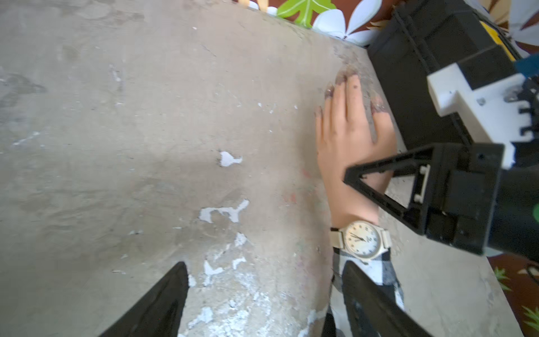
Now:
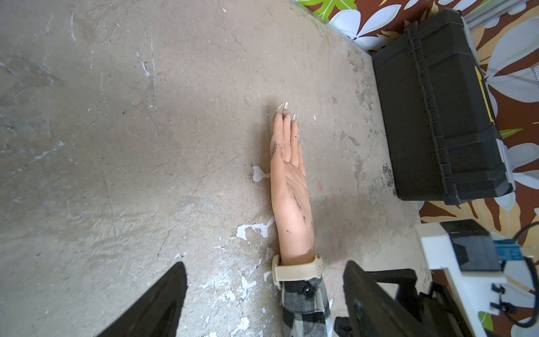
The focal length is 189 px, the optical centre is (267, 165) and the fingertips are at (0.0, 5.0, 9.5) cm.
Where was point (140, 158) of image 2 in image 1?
[104, 145]
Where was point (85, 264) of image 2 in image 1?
[40, 232]
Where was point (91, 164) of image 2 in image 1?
[59, 149]
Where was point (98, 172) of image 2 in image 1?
[64, 155]
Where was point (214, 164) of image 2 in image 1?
[178, 149]
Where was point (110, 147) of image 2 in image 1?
[77, 136]
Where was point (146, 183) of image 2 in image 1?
[107, 165]
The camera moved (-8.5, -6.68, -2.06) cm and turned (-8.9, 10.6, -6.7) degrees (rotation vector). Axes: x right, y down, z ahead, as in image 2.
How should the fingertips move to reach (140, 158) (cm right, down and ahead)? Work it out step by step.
Same point in image 1: (104, 145)
Lens distortion: small
Without the rotation = (104, 145) rotated by (8.9, -10.6, 6.7) degrees = (27, 80)
Disparity in x = 27 - 140 = -113 px
Pixels from centre = 27 - 267 = -240 px
Depth = (focal length · move right - pixels from centre · move ahead) / disparity = (189 · (-8.5) - (-240) · (-2.06)) / (-113) = (-1606.5 - 494.4) / (-113) = -2100.9 / (-113) = 18.6 cm
Right of the camera = (x - centre x) · depth / focal length = (140 - 267) · 18.6 / 189 = -12.5 cm
Down from the camera = (y - centre y) · depth / focal length = (158 - 165) · 18.6 / 189 = -0.7 cm
Offset = (right, down, depth) - fingertips = (-12.5, -0.7, 18.6) - (0.0, 5.0, 9.5) = (-12.5, -5.7, 9.1) cm
Between the fingers? no
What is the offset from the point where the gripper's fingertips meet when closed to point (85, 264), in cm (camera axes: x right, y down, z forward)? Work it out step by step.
Same point in image 1: (40, 232)
Lens distortion: small
Without the rotation = (40, 232) rotated by (8.9, -10.6, 6.7) degrees = (-66, 180)
Disparity in x = -66 - 85 = -151 px
Pixels from centre = -66 - 267 = -333 px
Depth = (focal length · move right - pixels from centre · move ahead) / disparity = (189 · (-8.5) - (-333) · (-2.06)) / (-151) = (-1606.5 - 685.98) / (-151) = -2292.48 / (-151) = 15.2 cm
Right of the camera ≈ -14.7 cm
Down from the camera ≈ 7.4 cm
Offset = (right, down, depth) - fingertips = (-14.7, 7.4, 15.2) - (0.0, 5.0, 9.5) = (-14.7, 2.4, 5.7) cm
Between the fingers? no
